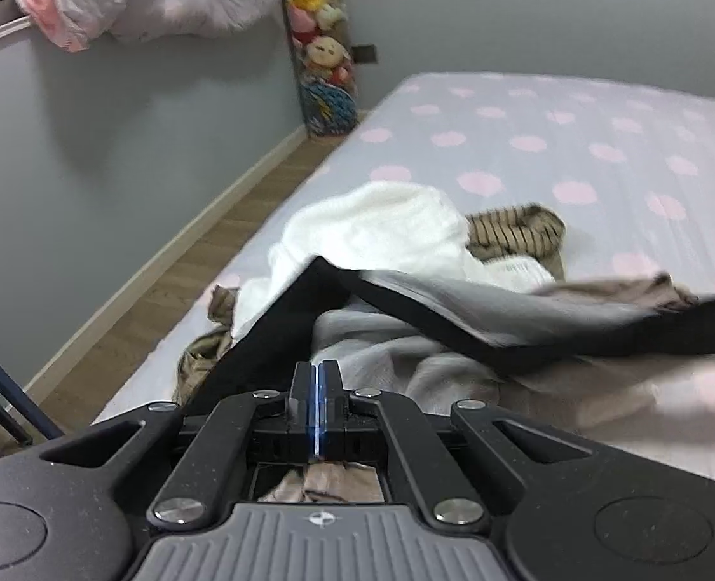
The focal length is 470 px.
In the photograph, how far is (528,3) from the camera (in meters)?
1.550

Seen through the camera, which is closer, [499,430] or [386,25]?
[499,430]

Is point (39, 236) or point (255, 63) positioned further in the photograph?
point (255, 63)

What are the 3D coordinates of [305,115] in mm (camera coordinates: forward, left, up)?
(2059, 230, 793)

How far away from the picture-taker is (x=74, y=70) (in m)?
0.974

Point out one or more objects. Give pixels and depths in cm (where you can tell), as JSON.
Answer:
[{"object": "grey garment", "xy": [419, 362]}, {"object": "black garment", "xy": [560, 325]}, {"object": "polka-dot bed", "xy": [635, 166], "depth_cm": 69.9}, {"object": "white garment", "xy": [381, 228], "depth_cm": 51.9}]

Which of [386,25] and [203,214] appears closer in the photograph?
[203,214]

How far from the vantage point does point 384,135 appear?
89.6 cm

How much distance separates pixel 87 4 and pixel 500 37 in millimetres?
1545

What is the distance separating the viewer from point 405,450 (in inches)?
3.21

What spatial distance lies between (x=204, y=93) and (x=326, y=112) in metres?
0.704

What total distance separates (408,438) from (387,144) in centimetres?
82.8

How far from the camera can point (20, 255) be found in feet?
3.138

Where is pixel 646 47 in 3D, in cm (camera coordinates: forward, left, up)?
(145.2, -116.8, 92.6)

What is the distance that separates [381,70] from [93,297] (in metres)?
1.533

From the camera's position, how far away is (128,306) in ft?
4.368

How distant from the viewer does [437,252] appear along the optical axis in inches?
18.20

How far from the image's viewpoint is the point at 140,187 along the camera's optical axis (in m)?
1.295
